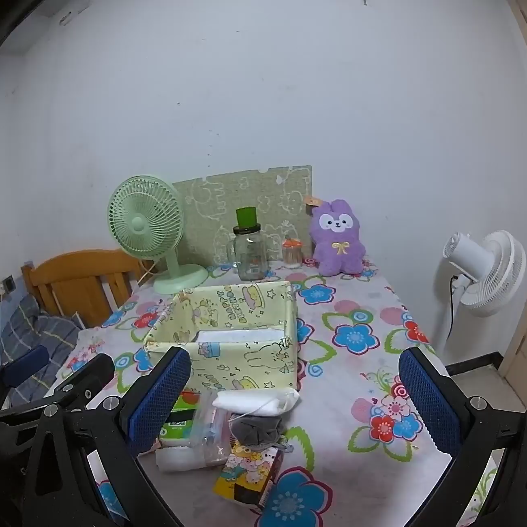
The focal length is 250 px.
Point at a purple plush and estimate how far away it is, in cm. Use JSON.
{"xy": [337, 238], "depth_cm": 63.5}
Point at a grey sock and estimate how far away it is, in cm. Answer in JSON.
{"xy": [256, 432], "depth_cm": 21.8}
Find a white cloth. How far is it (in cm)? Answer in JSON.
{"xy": [256, 399], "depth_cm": 22.7}
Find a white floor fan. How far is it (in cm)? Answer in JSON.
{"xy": [487, 271], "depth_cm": 58.7}
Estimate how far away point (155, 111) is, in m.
0.57
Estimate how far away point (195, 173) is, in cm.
67.2
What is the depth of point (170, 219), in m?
0.52
